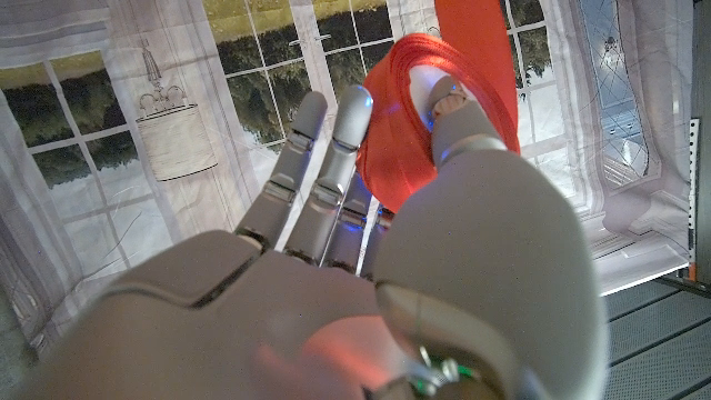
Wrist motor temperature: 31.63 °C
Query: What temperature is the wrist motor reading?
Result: The wrist motor temperature is 31.63 °C.
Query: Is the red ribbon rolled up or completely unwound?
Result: The red ribbon is mostly rolled up in a coil.
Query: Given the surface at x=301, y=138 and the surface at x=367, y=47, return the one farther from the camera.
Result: the surface at x=367, y=47
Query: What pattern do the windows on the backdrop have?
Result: The windows are divided into a grid of panes by pale bars.
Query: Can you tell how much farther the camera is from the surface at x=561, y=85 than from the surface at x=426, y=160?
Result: ~474 millimetres
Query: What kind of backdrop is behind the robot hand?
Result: Behind the hand is a wrinkled fabric backdrop printed with a scene of windows and pale walls.
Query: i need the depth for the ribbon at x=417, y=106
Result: ~105 millimetres
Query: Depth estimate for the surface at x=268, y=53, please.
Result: ~477 millimetres
